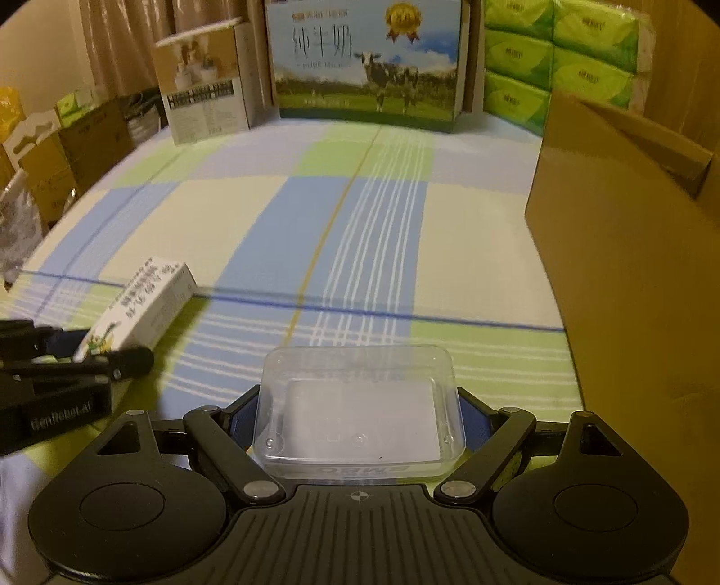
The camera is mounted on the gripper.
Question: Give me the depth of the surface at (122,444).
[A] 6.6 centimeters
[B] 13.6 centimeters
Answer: A

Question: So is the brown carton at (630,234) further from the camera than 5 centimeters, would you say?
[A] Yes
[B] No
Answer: A

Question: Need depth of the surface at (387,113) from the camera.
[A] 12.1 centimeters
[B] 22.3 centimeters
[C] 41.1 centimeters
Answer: C

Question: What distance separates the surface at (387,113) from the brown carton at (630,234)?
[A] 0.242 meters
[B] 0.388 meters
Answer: B

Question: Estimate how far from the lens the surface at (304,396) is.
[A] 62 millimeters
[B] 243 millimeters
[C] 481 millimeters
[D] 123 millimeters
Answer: D

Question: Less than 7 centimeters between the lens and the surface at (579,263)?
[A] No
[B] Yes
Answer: A

